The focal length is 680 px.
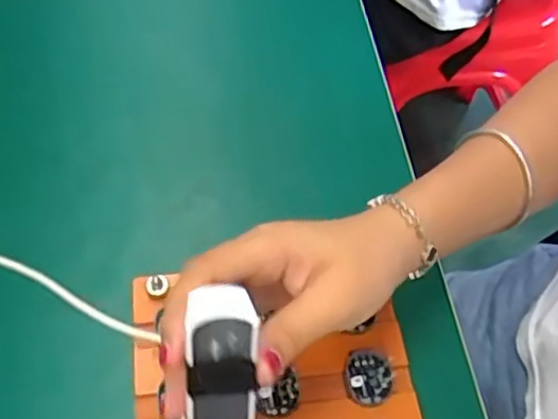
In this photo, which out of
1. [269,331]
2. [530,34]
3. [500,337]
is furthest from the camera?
[530,34]

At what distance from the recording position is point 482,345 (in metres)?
0.506

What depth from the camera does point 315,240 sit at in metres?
0.306

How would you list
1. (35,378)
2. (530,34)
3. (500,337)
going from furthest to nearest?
(530,34) → (500,337) → (35,378)

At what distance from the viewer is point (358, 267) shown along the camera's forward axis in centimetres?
31.1

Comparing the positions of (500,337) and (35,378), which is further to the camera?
(500,337)

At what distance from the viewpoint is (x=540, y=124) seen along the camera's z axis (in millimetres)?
387

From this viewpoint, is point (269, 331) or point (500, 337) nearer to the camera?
point (269, 331)

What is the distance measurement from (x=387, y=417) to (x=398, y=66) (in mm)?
599

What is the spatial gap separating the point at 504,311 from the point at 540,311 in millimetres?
60

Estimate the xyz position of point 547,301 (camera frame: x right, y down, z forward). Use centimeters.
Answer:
(17.8, 6.1, 45.4)

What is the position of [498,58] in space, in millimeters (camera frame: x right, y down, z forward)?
(302, -208, 926)

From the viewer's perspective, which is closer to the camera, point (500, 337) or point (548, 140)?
point (548, 140)

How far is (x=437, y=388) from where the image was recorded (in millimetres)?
388

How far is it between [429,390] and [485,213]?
0.105m

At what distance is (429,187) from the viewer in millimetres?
354

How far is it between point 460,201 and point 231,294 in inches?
6.01

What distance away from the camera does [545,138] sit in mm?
387

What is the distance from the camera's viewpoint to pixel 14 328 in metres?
0.387

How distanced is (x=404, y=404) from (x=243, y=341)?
0.470 feet

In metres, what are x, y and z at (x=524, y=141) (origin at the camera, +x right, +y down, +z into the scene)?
(0.140, -0.039, 0.386)

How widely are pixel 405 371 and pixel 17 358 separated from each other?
0.217 m

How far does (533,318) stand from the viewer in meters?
0.454
